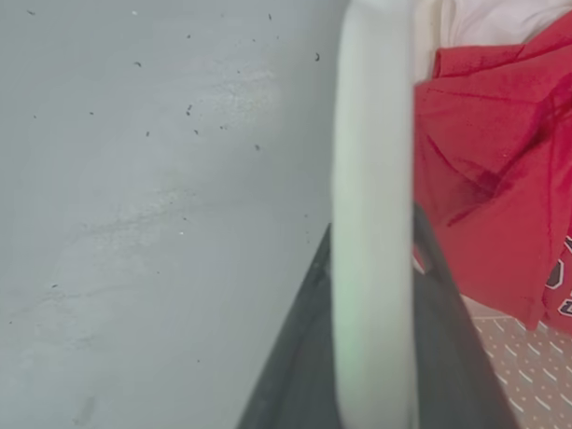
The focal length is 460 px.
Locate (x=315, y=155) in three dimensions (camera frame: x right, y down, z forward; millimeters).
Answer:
(17, -33, 259)

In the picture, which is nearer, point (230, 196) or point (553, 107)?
point (553, 107)

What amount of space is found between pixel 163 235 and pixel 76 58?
10.3 cm

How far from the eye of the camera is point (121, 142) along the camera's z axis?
26.8 centimetres

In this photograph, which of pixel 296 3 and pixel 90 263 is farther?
pixel 90 263

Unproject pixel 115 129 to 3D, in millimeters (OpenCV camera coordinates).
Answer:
(-90, -46, 267)

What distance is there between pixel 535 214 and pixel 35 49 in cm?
26.5

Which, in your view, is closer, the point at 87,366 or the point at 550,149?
the point at 550,149

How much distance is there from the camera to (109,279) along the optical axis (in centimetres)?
28.8

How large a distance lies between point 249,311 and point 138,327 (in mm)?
65

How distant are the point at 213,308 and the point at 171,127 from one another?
0.352ft

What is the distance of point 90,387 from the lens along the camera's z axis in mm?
309

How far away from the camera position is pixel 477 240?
0.703ft

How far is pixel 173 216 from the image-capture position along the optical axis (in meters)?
0.276

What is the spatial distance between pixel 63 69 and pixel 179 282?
0.423 ft

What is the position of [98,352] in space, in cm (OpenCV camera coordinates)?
(-10.8, 8.1, 30.2)

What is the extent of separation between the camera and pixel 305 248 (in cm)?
27.1

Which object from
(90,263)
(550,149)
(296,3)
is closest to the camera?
(550,149)

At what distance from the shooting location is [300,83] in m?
0.249

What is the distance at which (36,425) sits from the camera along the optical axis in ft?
1.050

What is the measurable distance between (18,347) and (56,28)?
184 millimetres

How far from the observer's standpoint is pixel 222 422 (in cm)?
30.9

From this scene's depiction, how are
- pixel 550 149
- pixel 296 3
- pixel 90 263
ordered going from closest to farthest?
pixel 550 149, pixel 296 3, pixel 90 263
